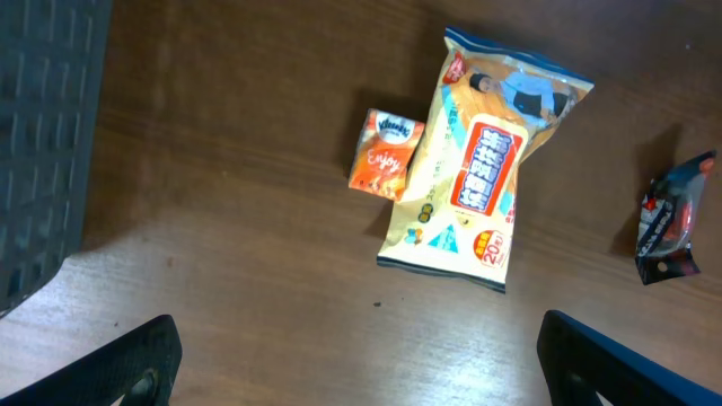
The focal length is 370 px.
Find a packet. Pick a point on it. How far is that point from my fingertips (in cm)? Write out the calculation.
Where the fingertips would meet: at (359, 332), depth ≈ 9.5 cm
Packet: at (508, 95), depth ≈ 30.7 cm
Forward = object depth - fingertip depth = 30.7 - 9.5 = 21.2 cm
Right of the fingertips ≈ 12.3 cm
Down from the fingertips ≈ -12.5 cm
Straight-line distance = sqrt(forward^2 + right^2 + down^2) = sqrt(21.2^2 + 12.3^2 + (-12.5)^2) = 27.5 cm
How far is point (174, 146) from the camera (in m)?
0.342
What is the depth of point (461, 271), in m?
0.356
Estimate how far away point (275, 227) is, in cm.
36.5
